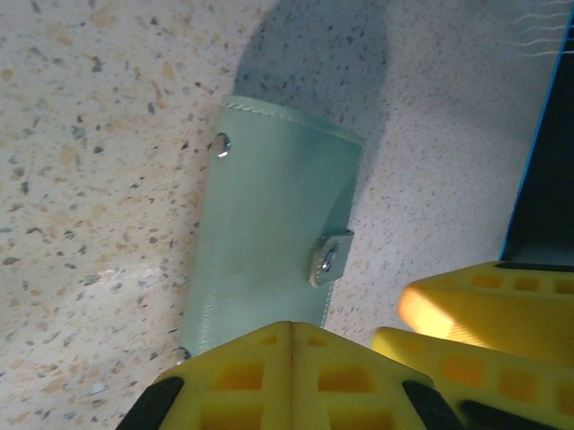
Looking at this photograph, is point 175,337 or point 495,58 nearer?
point 175,337

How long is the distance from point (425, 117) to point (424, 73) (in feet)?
0.096

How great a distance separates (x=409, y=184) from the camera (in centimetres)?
24.0

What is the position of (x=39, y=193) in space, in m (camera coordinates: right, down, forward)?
(-0.062, -0.005, 0.086)

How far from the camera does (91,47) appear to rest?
0.282ft

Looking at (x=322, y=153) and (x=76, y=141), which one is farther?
(x=322, y=153)

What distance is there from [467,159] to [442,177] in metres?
0.055

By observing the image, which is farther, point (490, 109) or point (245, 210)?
point (490, 109)

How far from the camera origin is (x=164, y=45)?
0.099 meters

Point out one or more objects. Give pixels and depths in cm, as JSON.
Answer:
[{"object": "card holder", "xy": [269, 233], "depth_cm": 11.8}]

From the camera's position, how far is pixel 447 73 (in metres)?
0.238

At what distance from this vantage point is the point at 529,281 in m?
0.119

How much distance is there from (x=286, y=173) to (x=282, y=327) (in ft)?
0.168

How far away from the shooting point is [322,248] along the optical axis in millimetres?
135

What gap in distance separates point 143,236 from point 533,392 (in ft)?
0.364

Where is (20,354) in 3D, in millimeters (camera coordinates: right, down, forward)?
(-71, 37, 92)

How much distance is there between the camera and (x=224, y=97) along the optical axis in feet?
0.349

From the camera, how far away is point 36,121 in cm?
8.2
